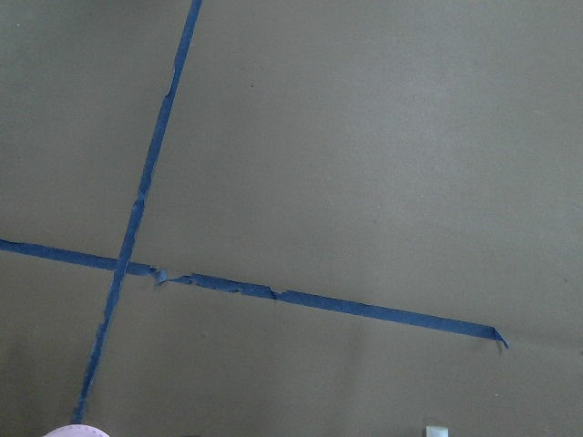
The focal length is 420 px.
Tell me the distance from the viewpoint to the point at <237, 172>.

about 374 mm

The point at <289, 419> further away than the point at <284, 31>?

no

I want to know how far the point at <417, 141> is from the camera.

about 381 mm

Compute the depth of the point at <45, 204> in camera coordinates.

about 367 mm

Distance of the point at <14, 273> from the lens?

about 351 mm

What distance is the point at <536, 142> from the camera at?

about 380 mm

